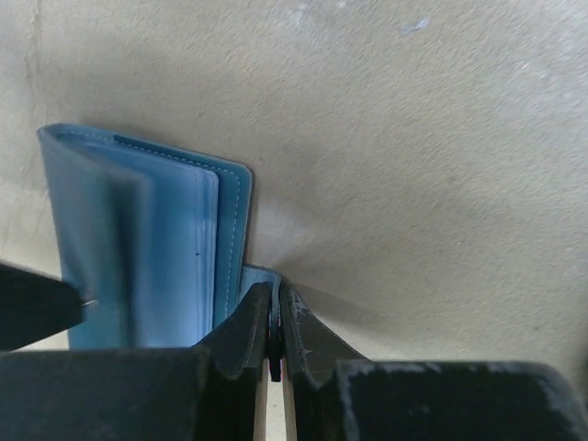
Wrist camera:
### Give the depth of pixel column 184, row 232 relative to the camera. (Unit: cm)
14.8 cm.

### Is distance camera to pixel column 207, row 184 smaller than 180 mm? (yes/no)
Yes.

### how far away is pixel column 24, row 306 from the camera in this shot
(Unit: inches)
4.7 in.

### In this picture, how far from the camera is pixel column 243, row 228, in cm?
14.5 cm.

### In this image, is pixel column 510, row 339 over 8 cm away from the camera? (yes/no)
Yes.

